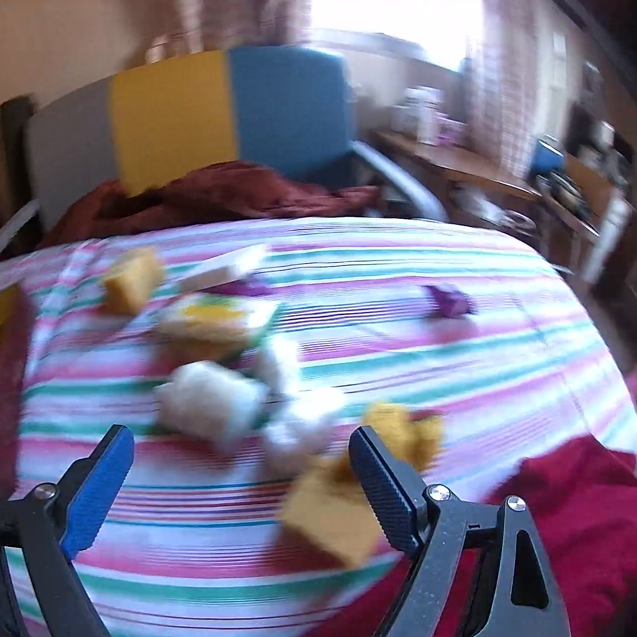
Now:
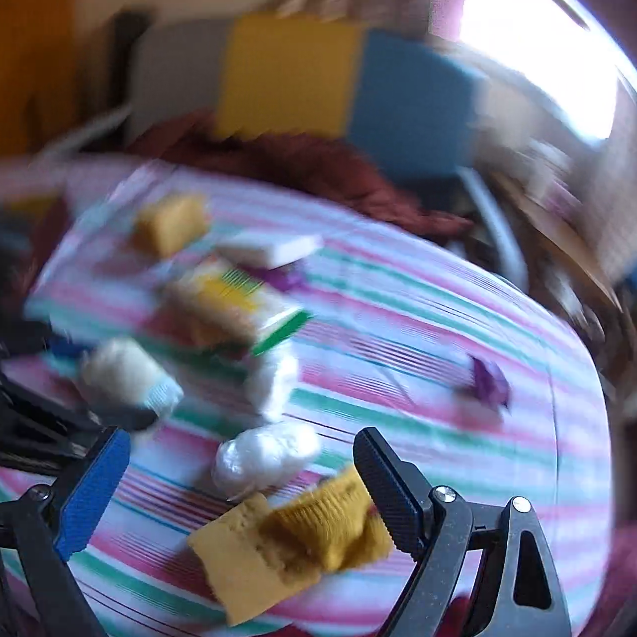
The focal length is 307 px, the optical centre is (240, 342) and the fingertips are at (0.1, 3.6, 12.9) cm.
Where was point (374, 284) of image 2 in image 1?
[322, 266]
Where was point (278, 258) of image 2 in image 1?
[241, 270]
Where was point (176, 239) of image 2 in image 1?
[143, 288]
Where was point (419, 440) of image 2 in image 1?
[416, 365]
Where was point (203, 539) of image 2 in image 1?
[293, 510]
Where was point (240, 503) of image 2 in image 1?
[305, 471]
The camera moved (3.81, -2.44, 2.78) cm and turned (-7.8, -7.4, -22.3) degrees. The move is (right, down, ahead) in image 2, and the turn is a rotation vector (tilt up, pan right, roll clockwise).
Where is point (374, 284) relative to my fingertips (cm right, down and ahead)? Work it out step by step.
In image 1: (322, 266)
Lens distortion: too large to triangulate
Estimated depth ≈ 31.3 cm
Right of the camera ≈ 14.9 cm
Down from the camera ≈ -6.5 cm
Offset = (right, down, depth) - fingertips = (14.9, -6.5, 31.3) - (0.1, 3.6, 12.9) = (14.8, -10.1, 18.4) cm
Would closing now pinch that exact spot? no
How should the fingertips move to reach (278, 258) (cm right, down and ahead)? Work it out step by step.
In image 1: (241, 270)
Lens distortion: small
Corrected for the turn = (241, 270) rotated by (7.8, 7.4, 22.3) degrees = (318, 238)
Parallax in x = 318 - 278 = 40 px
Pixels from centre = 318 - 240 = 78 px
Depth = (focal length × move right - pixels from centre × move ahead) / parallax = (307 × 3.81 - 78 × 2.78) / 40 = (1169.67 - 216.84) / 40 = 952.83 / 40 = 23.8 cm
Right of the camera ≈ 3.0 cm
Down from the camera ≈ -6.8 cm
Offset = (right, down, depth) - fingertips = (3.0, -6.8, 23.8) - (0.1, 3.6, 12.9) = (2.9, -10.4, 10.9) cm
Would closing now pinch that exact spot? no
